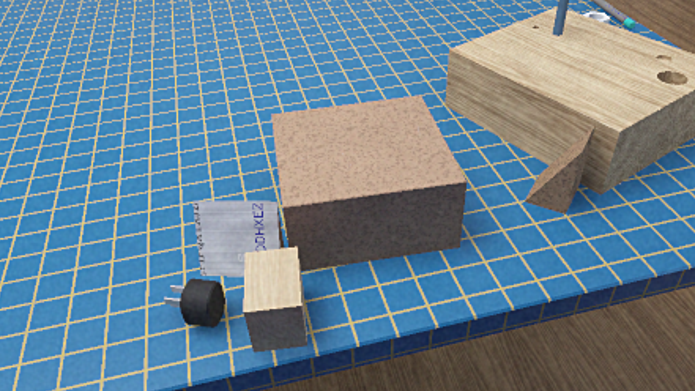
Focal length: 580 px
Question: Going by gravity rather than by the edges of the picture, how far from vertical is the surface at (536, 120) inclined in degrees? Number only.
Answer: 0

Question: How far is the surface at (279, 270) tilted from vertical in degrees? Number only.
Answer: 90

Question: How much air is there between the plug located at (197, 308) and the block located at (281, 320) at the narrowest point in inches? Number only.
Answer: 0.9

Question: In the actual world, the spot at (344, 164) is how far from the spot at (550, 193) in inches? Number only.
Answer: 7.7

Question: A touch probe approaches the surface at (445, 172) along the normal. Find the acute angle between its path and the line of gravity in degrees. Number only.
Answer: 0

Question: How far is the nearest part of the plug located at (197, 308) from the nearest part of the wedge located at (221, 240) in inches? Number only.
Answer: 1.2

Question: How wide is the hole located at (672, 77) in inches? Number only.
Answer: 1.1

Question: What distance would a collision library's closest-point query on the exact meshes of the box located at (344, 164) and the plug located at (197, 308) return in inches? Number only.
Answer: 2.4

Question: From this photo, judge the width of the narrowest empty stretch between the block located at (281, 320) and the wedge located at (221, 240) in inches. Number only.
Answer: 0.5

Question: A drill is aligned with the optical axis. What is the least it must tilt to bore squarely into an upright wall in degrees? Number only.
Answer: 39

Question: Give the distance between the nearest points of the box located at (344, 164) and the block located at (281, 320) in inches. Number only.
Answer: 0.7

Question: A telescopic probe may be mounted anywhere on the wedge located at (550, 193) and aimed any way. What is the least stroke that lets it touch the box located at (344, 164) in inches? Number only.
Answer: 3.1

